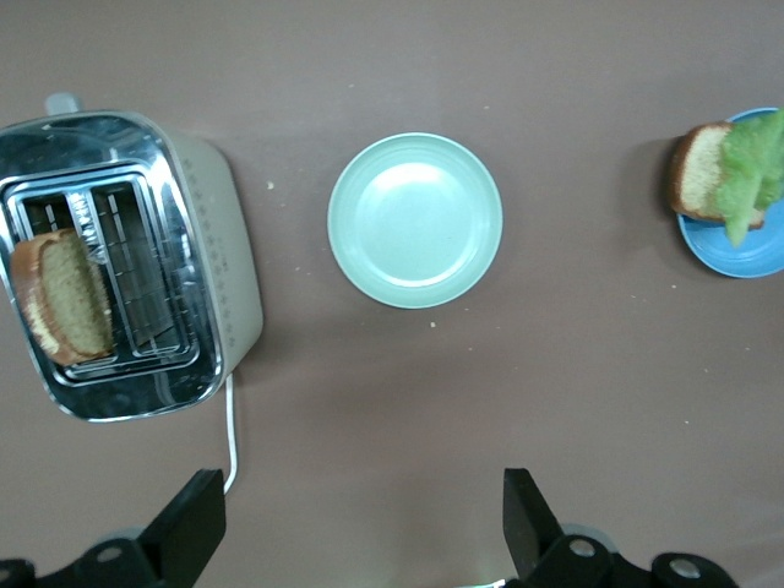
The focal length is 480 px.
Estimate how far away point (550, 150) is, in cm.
56.0
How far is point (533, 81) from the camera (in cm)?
54.4
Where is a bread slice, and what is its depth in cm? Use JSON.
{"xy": [58, 284], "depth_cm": 35.6}
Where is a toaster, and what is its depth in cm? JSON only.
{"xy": [145, 192], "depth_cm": 36.7}
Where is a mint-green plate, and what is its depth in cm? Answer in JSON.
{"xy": [414, 223], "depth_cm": 56.1}
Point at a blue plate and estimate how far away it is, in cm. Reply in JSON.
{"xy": [757, 257], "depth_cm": 58.8}
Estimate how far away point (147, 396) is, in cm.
39.9
